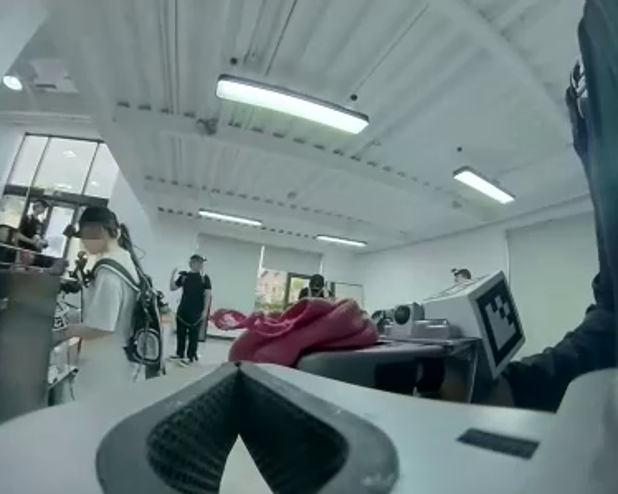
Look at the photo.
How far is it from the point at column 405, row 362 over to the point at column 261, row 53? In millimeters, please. Roughly 2123 mm.
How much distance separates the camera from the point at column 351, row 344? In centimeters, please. Roughly 17.1 cm.
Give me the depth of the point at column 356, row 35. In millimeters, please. Roughly 1468 mm.
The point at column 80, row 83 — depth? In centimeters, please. Roughly 124.6 cm.
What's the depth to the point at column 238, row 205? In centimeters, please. Roughly 434.5 cm.
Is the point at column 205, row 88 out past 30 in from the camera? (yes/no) Yes.
